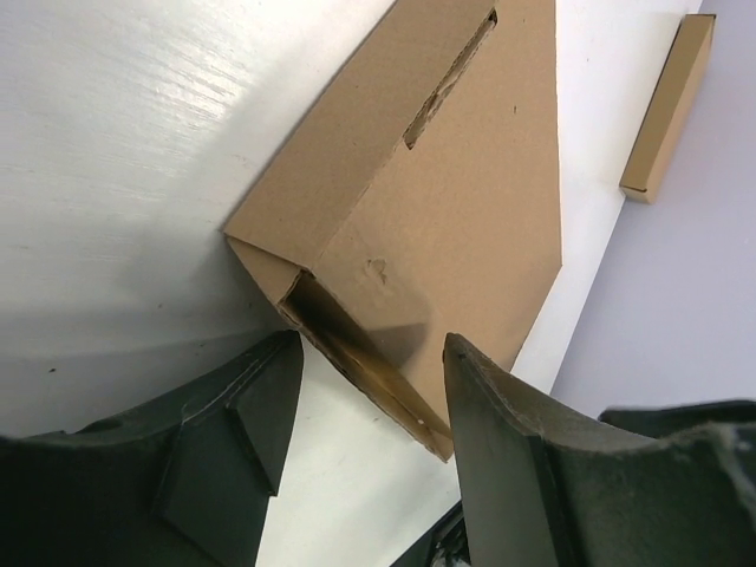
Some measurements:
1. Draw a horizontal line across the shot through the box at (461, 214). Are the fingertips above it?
No.
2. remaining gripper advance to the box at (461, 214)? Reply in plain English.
The approach-axis offset between the TCP and the box at (461, 214) is 32mm.
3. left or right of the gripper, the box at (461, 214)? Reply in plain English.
For alignment with the box at (461, 214), the direction of travel is right.
